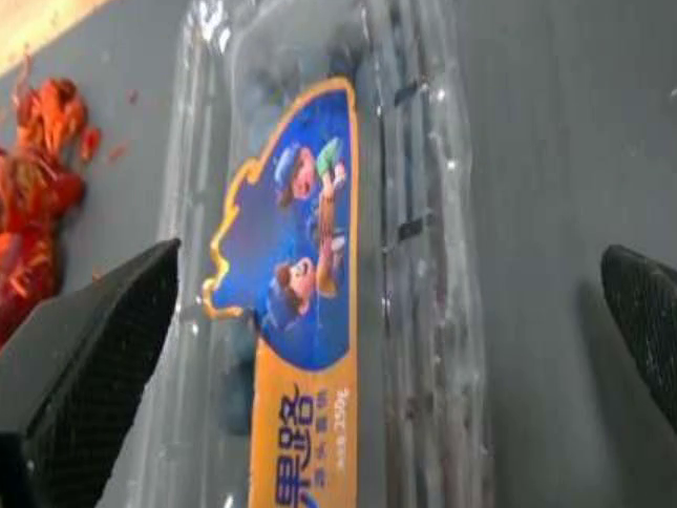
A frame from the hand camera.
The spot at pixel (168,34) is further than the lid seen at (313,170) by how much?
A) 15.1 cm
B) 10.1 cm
A
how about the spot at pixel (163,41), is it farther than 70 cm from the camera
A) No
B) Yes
A
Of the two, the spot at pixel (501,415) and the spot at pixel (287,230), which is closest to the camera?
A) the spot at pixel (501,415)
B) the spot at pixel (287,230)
A
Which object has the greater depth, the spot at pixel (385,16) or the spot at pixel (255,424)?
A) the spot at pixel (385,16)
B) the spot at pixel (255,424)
A
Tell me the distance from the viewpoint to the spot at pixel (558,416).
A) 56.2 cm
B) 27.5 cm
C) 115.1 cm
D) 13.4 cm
D
